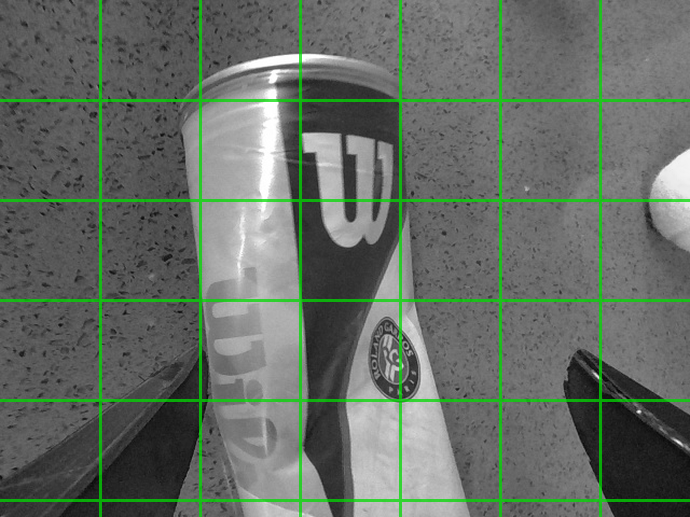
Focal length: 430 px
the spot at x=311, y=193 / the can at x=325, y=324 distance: 1.4 in
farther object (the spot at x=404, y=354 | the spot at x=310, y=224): the spot at x=404, y=354
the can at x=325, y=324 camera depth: 4.5 in
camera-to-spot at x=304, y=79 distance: 4.3 in
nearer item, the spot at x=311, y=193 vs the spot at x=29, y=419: the spot at x=311, y=193
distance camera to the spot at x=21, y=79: 5.6 in
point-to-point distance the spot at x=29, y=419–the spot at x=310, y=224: 4.5 in
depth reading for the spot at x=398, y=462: 5.3 in
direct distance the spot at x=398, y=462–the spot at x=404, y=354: 1.3 in
